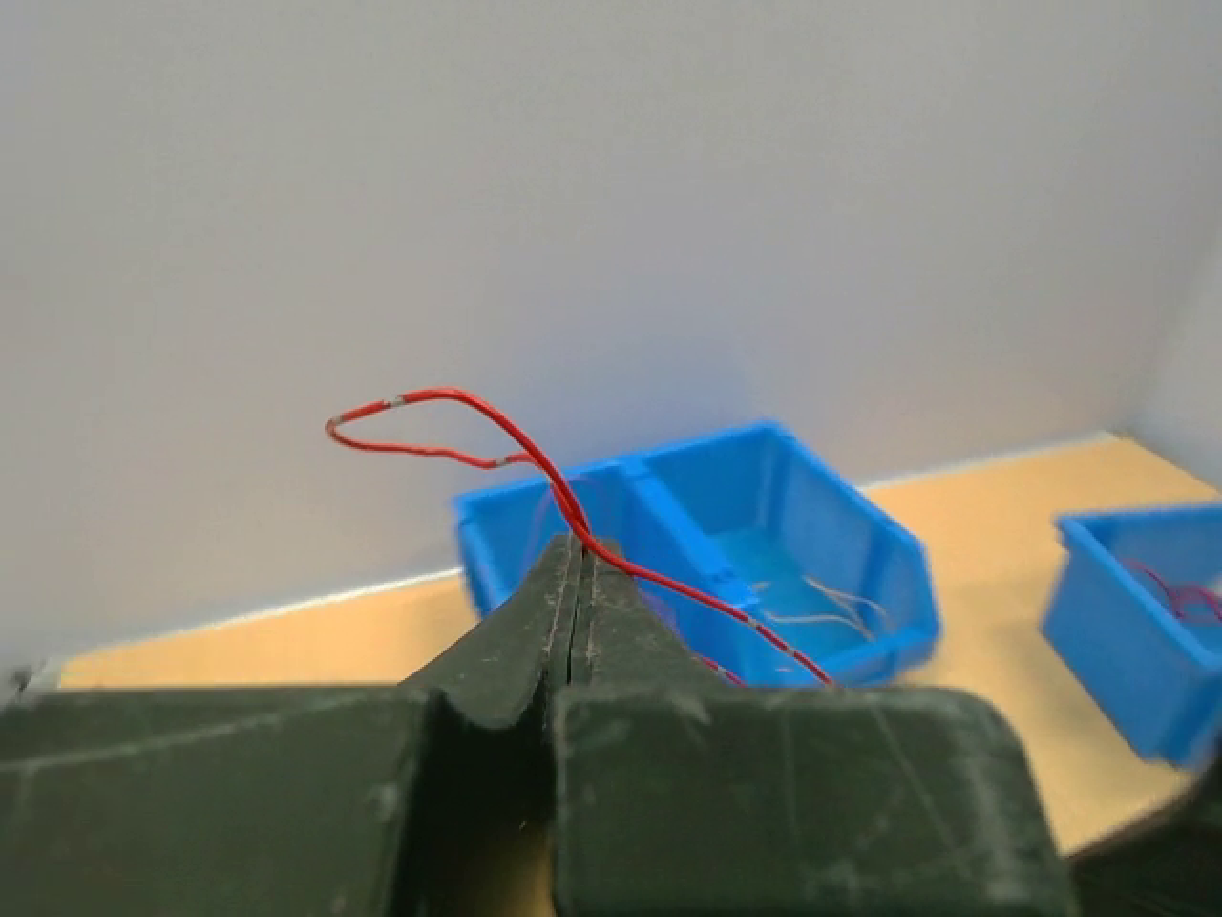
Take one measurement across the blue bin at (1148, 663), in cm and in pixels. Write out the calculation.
True size ≈ 17.2 cm
Opposite edges: (1132, 511), (1132, 746)
Size in the image = 746 - 511 = 235 px
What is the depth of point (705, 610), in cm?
52.9
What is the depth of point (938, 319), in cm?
71.1
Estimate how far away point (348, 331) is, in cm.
54.6
